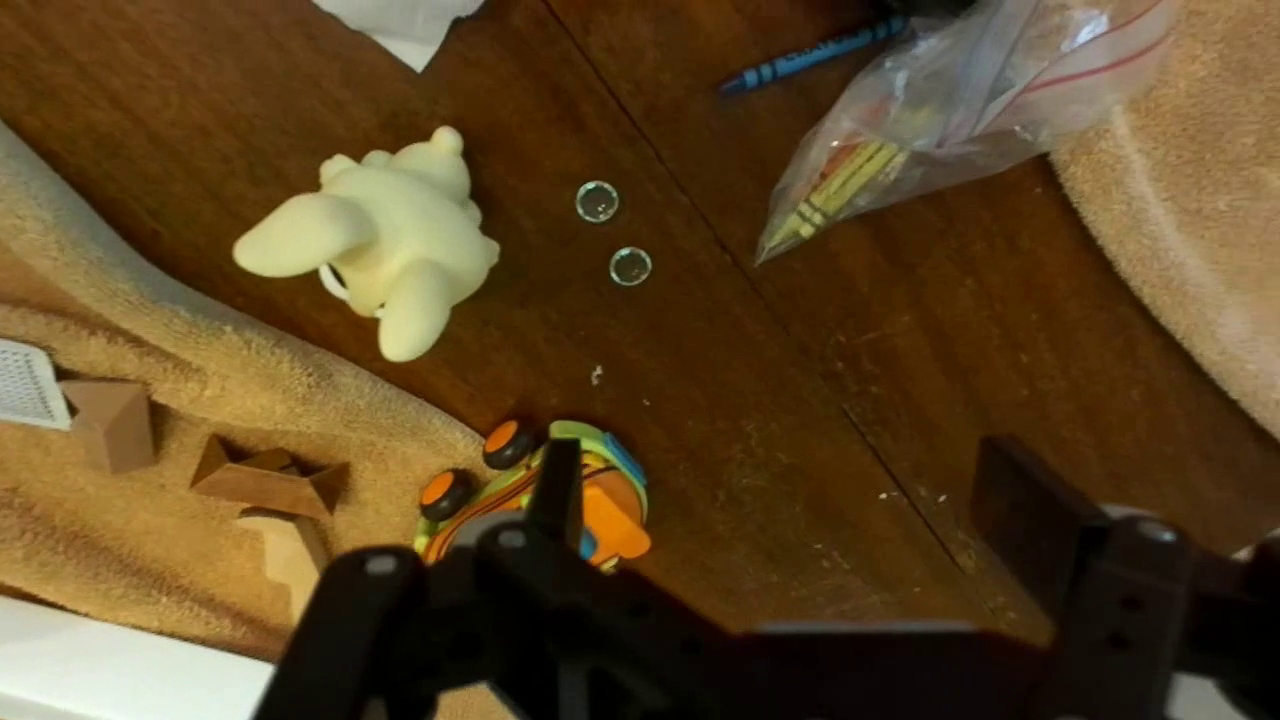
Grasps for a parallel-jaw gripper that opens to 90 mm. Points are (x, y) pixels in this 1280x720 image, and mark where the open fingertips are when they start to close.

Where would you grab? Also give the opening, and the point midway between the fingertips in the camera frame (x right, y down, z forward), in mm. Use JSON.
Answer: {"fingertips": [[309, 110], [391, 379]], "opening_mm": 86, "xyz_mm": [-89, -33, 224]}

